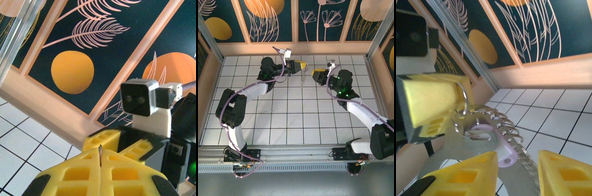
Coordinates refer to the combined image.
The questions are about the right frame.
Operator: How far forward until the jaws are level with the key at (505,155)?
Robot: 0.018 meters more.
